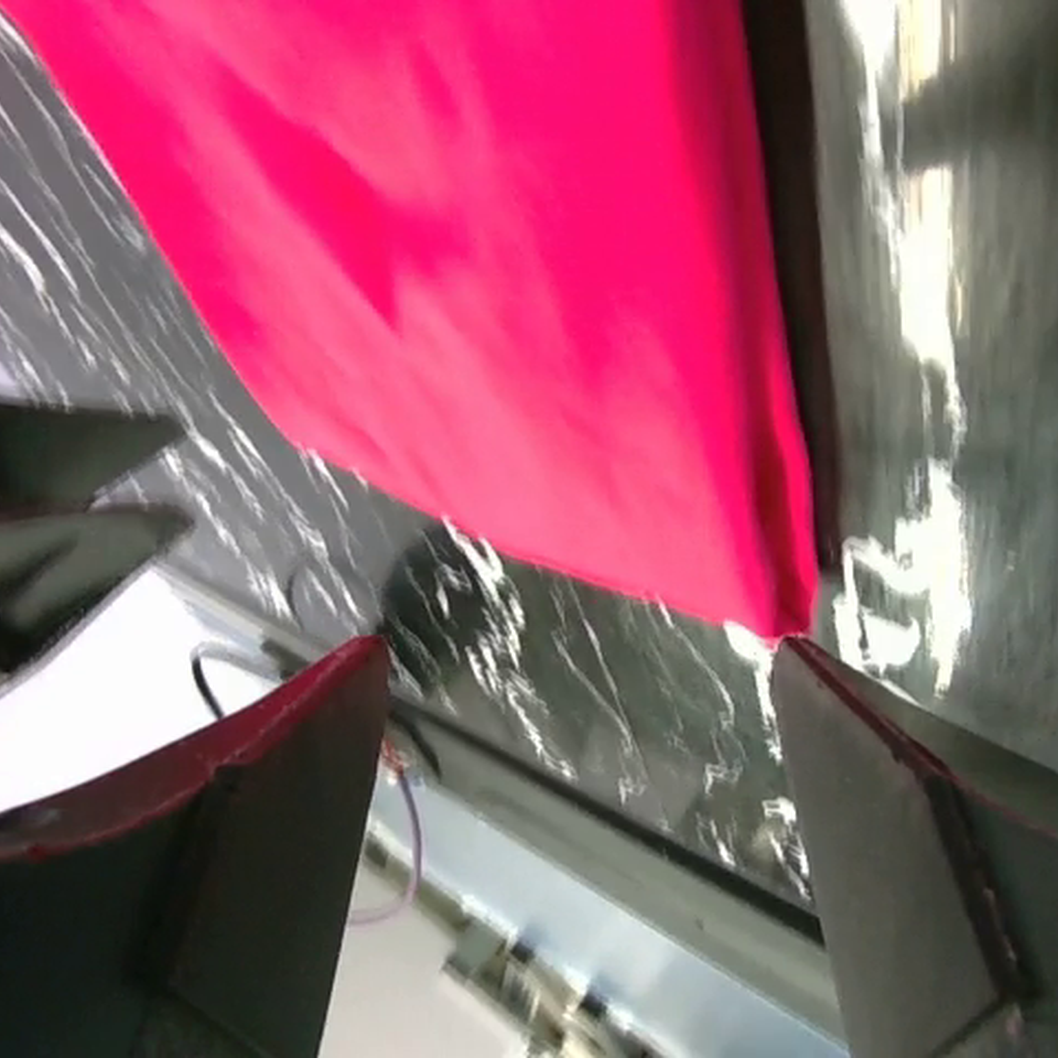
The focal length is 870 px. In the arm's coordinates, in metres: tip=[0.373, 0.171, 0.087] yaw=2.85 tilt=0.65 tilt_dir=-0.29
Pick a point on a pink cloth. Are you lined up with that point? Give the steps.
Pink cloth: pixel (463, 232)
Where the gripper would land if it went straight down: (756, 453)
Gap right in the image ≈ -0.071 m
Gap up in the image ≈ 0.030 m
Image right, in the arm's axes = (cos(yaw), sin(yaw)) = (cos(2.85), sin(2.85)) = (-0.958, 0.287)
Image up, in the arm's axes = (-sin(yaw), cos(yaw)) = (-0.287, -0.958)
Move = gap right × image right + gap up × image up = -0.071 × (-0.958, 0.287) + 0.030 × (-0.287, -0.958) = (0.059, -0.049) m
New position = tip + move = (0.373, 0.171) + (0.059, -0.049) = (0.432, 0.122) m
Distance to move = √(0.059² + (-0.049)²) = 0.077 m
Lined up (within 0.02 m)? 0.077 ≥ 0.02, so no
